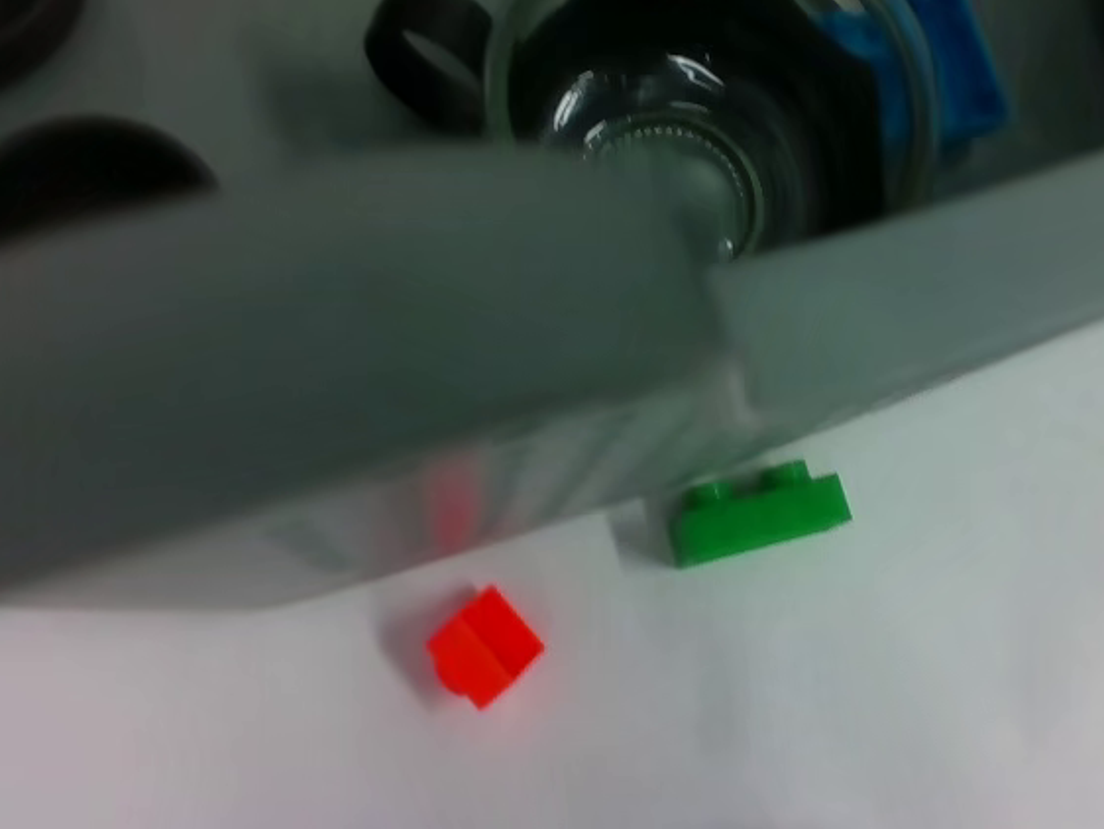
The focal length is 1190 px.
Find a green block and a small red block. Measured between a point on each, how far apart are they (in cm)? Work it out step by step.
Green block: pixel (790, 505), depth ≈ 22.4 cm
Small red block: pixel (486, 647), depth ≈ 21.2 cm
Difference in the image plane ≈ 6.1 cm
Depth difference = 22.4 - 21.2 = 1.2 cm
Distance = sqrt(difference in the image plane^2 + depth difference^2) = sqrt(6.1^2 + 1.2^2) = 6.2 cm
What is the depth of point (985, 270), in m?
0.079
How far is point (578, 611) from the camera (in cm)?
22.8
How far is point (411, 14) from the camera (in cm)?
20.7
